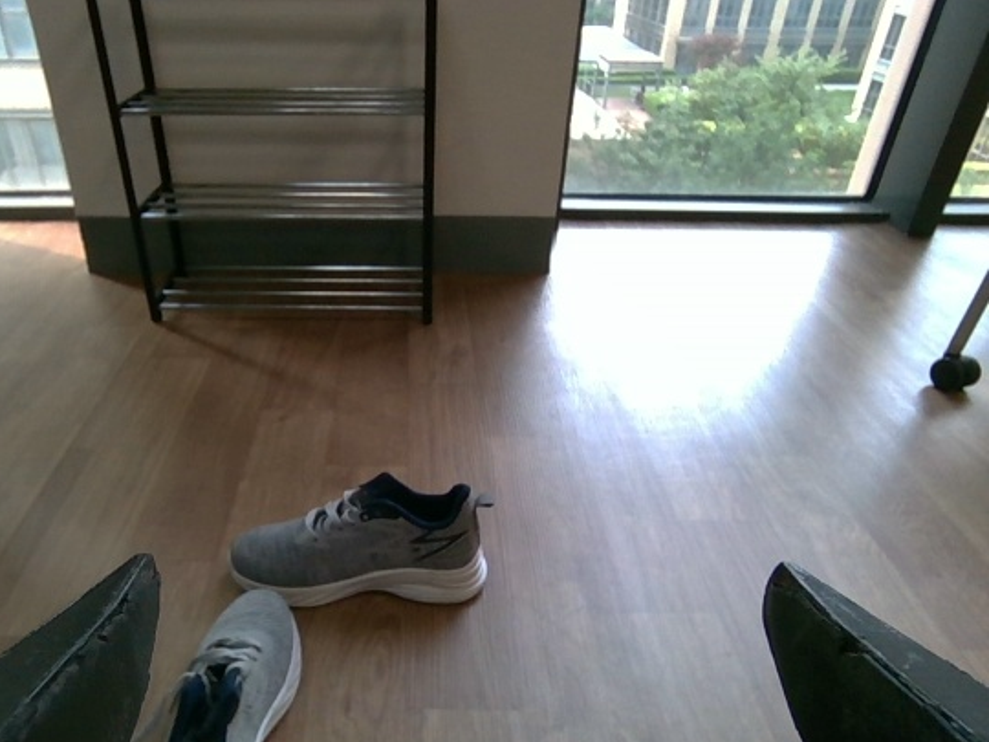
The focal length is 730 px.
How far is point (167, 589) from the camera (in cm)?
76.6
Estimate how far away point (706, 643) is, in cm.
71.4
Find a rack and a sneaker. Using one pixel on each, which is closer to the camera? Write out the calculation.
Rack: at (180, 290), depth: about 141.4 cm
Sneaker: at (400, 541), depth: about 72.3 cm
Depths: 72.3 < 141.4
Answer: sneaker
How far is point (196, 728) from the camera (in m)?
0.534
